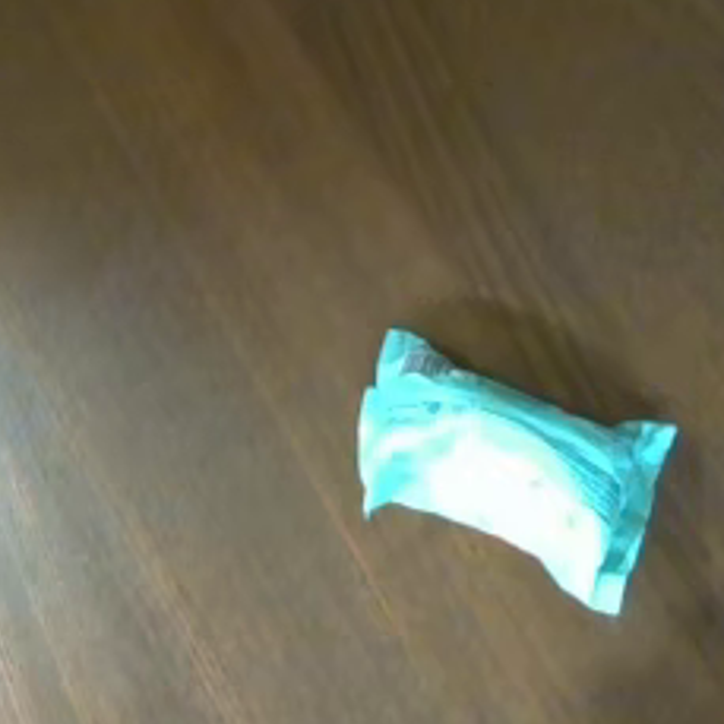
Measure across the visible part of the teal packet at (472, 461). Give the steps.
Real size ≈ 11.3 cm
Endpoints: (361, 422), (645, 521)
Apparent size = √((645 − 361)² + (521 − 422)²) = 301 px
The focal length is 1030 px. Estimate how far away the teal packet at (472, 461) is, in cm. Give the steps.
Depth = focal length × real size / apparent size = 1030 × 11.3 / 301 = 38.7 cm
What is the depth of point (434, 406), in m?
0.395
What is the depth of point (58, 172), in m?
0.495
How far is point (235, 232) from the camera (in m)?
0.473
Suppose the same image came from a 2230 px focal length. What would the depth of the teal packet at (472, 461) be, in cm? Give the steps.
Depth = focal length × real size / apparent size = 2230 × 11.3 / 301 = 83.7 cm
